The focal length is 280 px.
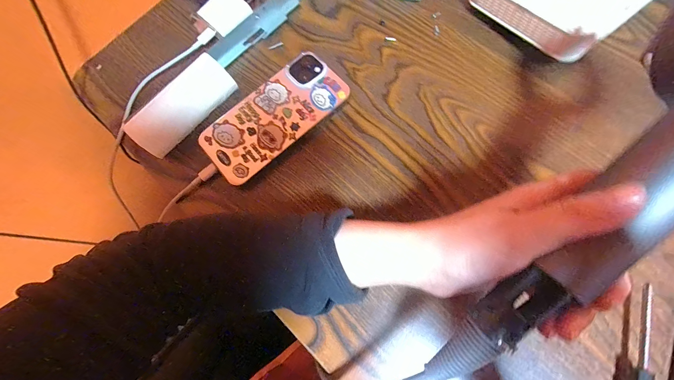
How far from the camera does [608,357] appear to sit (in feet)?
0.675

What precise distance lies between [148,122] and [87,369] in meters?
0.198

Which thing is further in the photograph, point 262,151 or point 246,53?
point 246,53

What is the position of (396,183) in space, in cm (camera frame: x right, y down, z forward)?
(5.3, -0.6, 25.5)

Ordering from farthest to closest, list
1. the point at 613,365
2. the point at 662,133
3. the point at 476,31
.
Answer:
the point at 476,31 > the point at 613,365 > the point at 662,133

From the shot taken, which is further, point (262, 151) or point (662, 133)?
point (262, 151)

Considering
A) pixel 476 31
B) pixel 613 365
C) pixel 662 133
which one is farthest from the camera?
pixel 476 31

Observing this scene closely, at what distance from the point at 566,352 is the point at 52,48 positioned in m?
0.479

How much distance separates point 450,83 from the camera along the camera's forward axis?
0.902 ft

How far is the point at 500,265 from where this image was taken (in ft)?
0.479

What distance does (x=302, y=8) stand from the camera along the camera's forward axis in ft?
1.027

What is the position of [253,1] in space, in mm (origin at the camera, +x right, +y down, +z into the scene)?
(-88, -199, 299)

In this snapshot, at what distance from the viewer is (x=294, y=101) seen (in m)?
0.273

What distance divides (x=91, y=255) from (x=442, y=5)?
14.79 inches

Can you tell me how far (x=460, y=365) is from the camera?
158 mm

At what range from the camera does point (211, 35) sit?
292mm

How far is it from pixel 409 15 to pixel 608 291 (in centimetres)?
28.6

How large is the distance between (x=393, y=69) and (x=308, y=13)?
0.117 m

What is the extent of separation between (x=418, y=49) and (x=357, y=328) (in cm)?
26.8

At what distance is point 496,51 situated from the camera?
11.00 inches

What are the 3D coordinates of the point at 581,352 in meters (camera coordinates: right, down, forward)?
(0.180, 0.120, 0.209)

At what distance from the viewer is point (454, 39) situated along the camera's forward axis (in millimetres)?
287
